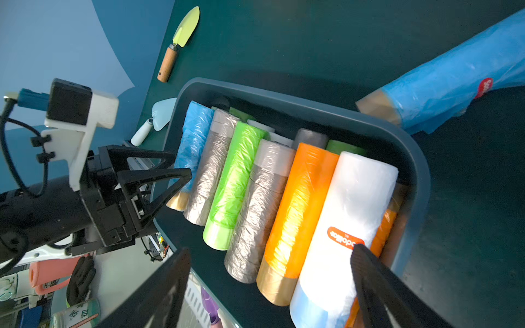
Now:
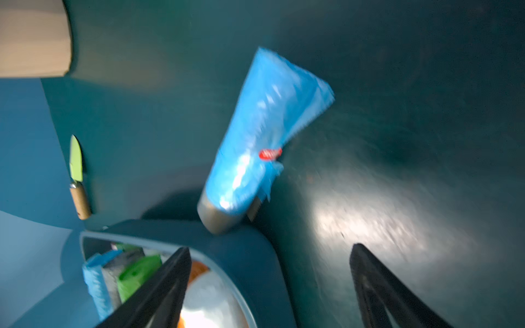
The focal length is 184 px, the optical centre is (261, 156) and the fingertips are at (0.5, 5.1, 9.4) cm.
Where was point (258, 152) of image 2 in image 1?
[484, 78]
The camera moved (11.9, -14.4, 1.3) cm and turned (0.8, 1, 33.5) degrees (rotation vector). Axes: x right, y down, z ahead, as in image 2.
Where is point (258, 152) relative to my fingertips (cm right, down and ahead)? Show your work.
Match in image 1: (484, 78)
Lens distortion: small
Without the rotation = (484, 78) rotated by (-0.8, -1, -33.5) degrees = (398, -24)
Parallax in y = -24 − 152 = -176 px
Pixels from centre = -24 − 156 = -180 px
Depth = (focal length × move down − pixels from centre × move ahead) ÷ parallax = (184 × (-14.4) − (-180) × 1.3) ÷ (-176) = (-2649.6 − (-234)) ÷ (-176) = -2415.6 ÷ (-176) = 13.7 cm
Right of the camera = (x − centre x) × depth ÷ focal length = (258 − 261) × 13.7 ÷ 184 = -0.2 cm
Down from the camera = (y − centre y) × depth ÷ focal length = (152 − 156) × 13.7 ÷ 184 = -0.3 cm
From the fingertips = (right, down, depth) − fingertips = (-0.2, -0.3, 13.7) − (0.5, 5.1, 9.4) = (-0.7, -5.4, 4.3) cm
Between the fingers? no
